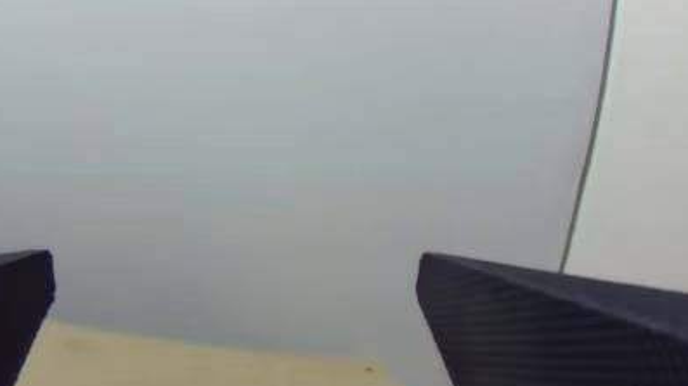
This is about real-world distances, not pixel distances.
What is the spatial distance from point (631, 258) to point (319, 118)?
0.518 m

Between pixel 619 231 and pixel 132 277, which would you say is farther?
pixel 619 231

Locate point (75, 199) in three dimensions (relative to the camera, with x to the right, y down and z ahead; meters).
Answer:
(-0.302, 0.013, 0.627)

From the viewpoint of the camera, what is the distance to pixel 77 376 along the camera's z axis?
453 mm

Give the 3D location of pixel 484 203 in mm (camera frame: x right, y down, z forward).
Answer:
(184, 16, 768)

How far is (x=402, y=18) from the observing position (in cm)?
68.4

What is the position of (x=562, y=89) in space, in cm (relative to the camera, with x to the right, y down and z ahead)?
(30.2, -13.2, 76.7)

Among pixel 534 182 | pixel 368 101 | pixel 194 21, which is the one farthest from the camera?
pixel 534 182

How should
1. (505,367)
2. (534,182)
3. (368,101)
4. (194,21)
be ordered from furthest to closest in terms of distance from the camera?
(534,182), (368,101), (194,21), (505,367)

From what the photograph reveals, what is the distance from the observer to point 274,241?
0.699 meters

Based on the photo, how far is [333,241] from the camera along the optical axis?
0.720 m

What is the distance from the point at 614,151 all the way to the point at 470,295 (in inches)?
31.34

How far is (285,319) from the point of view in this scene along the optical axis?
0.722 metres

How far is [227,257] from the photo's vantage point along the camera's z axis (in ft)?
2.255

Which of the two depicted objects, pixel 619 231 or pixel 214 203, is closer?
pixel 214 203

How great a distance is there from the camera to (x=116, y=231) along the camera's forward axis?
0.646 metres

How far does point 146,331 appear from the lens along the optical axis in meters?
0.678

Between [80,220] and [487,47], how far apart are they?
0.536 m

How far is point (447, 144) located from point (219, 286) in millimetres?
327

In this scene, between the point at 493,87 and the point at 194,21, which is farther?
the point at 493,87

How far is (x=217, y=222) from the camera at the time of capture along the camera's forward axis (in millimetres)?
676

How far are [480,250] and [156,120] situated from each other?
1.464 feet

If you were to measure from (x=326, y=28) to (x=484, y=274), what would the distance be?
0.607 m
